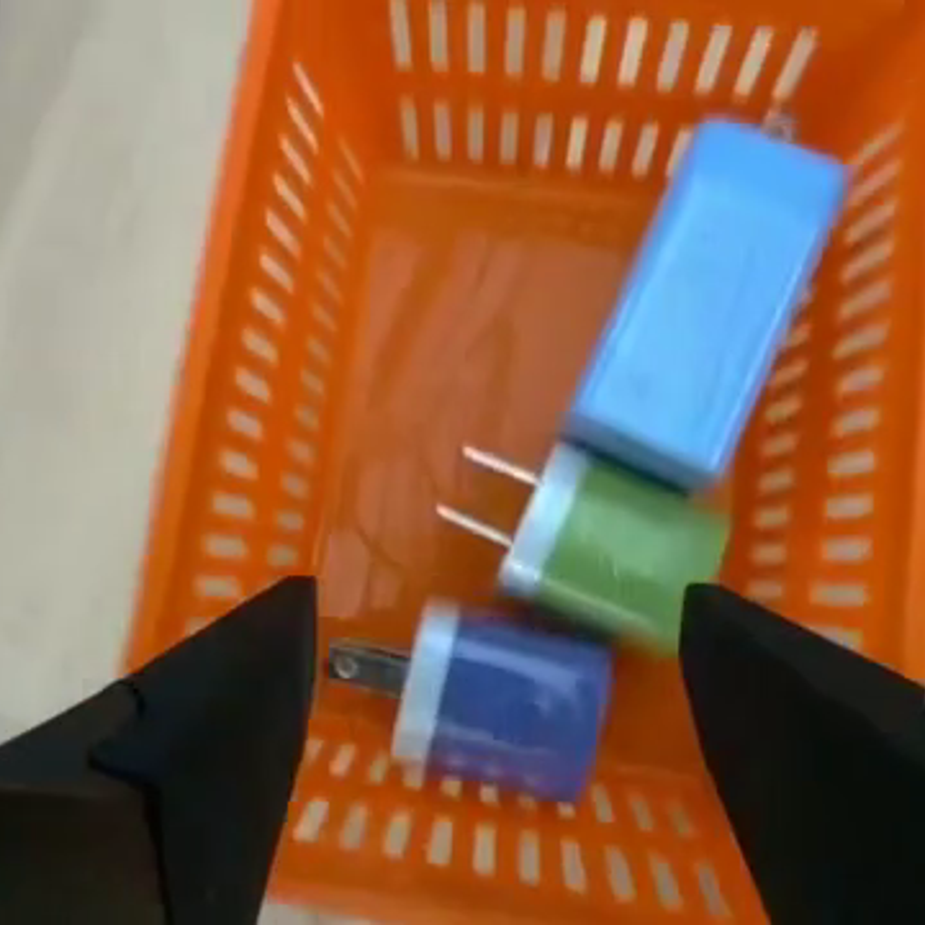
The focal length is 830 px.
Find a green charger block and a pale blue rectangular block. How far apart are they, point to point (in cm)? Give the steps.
Green charger block: pixel (623, 538), depth ≈ 14.2 cm
Pale blue rectangular block: pixel (697, 304), depth ≈ 13.2 cm
Offset across the image ≈ 3.9 cm
Depth offset = 14.2 − 13.2 = 1.0 cm
Straight-line distance = √(offset across the image² + depth offset²) = √(3.9² + 1.0²) = 4.0 cm
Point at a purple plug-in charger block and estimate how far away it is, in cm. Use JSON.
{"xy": [520, 707], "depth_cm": 14.3}
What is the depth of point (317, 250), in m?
0.164
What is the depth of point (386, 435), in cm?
18.1
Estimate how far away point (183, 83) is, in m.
0.198
